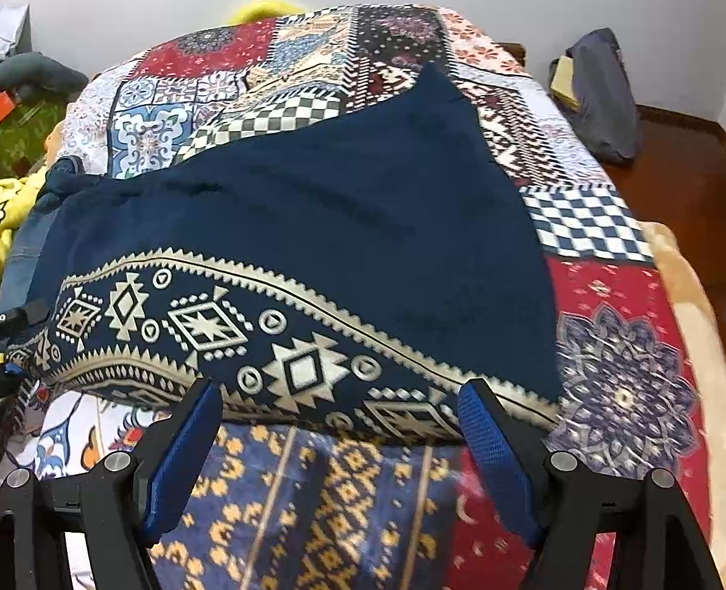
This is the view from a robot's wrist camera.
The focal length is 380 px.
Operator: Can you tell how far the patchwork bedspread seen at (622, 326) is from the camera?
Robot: Around 7.5 inches.
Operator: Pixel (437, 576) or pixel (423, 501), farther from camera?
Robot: That would be pixel (423, 501).
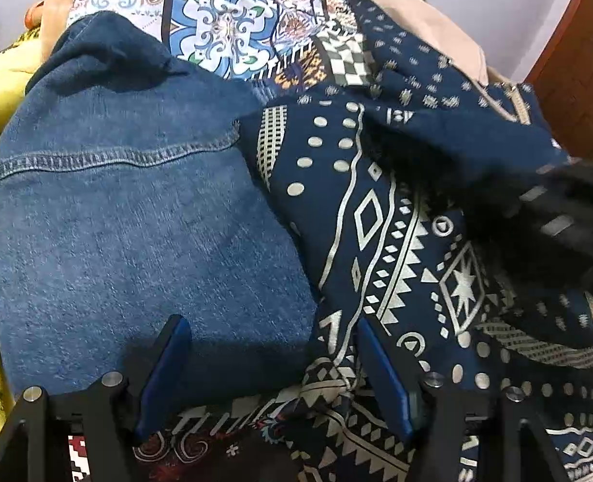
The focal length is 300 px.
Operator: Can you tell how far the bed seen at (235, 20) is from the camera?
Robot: Around 9.8 inches.
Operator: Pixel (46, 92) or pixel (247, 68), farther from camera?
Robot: That would be pixel (247, 68).
